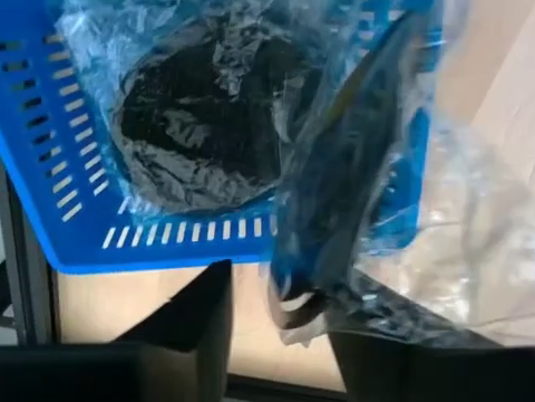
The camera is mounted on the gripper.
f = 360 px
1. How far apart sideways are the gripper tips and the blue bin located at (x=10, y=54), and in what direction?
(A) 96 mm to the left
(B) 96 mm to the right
A
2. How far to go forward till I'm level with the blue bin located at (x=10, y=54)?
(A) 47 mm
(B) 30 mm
A
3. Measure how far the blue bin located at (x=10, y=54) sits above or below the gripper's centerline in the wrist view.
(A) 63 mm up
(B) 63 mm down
A
